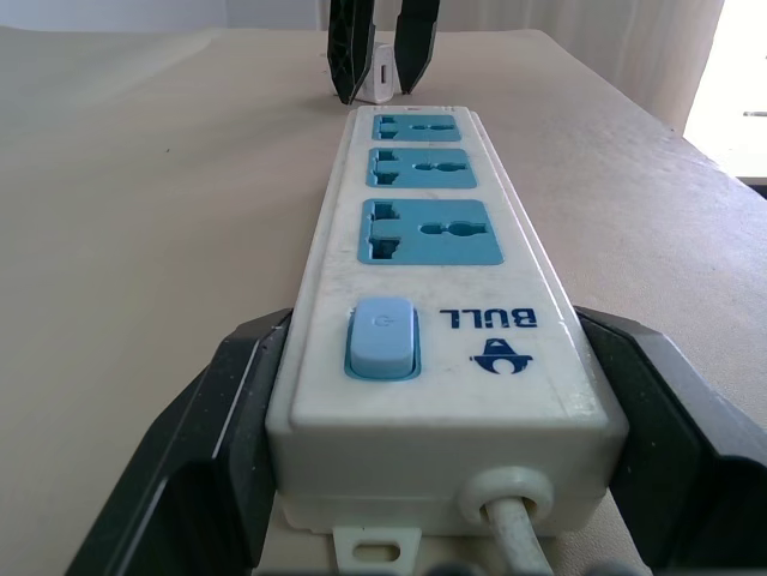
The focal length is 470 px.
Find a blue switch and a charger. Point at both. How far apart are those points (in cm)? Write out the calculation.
Blue switch: at (381, 340), depth ≈ 8.1 cm
Charger: at (381, 75), depth ≈ 31.6 cm
Offset in the image plane ≈ 15.3 cm
Depth offset = 31.6 - 8.1 = 23.5 cm
Distance = √(offset in the image plane² + depth offset²) = √(15.3² + 23.5²) = 28.0 cm
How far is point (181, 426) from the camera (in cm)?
6.2
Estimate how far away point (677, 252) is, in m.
0.173
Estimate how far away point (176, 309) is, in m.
0.144
